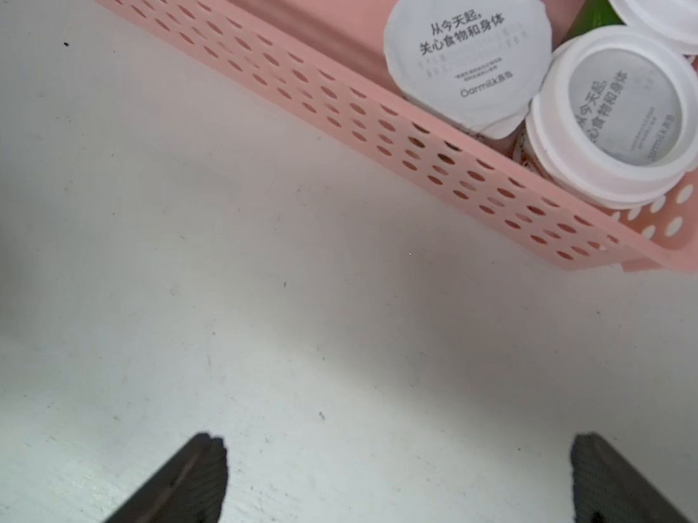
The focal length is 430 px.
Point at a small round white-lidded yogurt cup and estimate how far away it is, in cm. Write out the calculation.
Pixel: (615, 124)
Opposite edges: (543, 82), (696, 155)
Size in pixels = √((696 - 543)² + (155 - 82)²) = 170 px
Physical size ≈ 6.3 cm
Depth = focal length · physical size / size in pixels = 430 · 6.3 / 170 = 15.9 cm
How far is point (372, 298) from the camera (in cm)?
22.2
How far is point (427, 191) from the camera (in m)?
0.235
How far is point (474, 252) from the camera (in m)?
0.232
